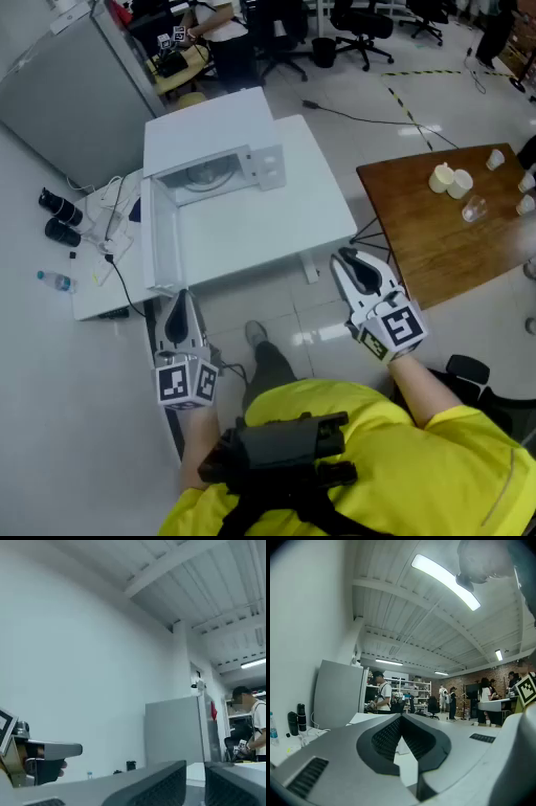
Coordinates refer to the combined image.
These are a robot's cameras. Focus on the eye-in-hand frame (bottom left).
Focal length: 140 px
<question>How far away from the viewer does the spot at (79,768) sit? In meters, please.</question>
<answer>Around 0.874 m.</answer>
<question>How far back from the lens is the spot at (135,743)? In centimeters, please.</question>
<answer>119.8 cm or so.</answer>
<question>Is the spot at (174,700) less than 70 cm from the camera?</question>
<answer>No</answer>
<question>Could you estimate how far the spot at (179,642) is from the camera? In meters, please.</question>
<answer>It's roughly 2.047 m from the lens.</answer>
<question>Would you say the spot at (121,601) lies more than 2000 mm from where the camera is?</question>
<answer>No</answer>
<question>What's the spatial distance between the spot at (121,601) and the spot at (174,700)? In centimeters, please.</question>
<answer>Close to 126.1 cm.</answer>
